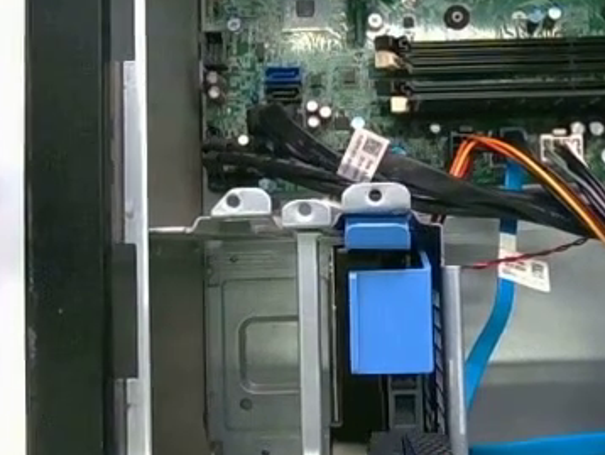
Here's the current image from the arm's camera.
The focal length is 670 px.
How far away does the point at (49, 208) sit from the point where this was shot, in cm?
16.0
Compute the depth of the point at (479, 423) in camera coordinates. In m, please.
0.319
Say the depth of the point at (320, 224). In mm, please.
170
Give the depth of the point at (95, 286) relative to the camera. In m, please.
0.159
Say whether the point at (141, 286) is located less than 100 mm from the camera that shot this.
No.
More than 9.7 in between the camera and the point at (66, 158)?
No.
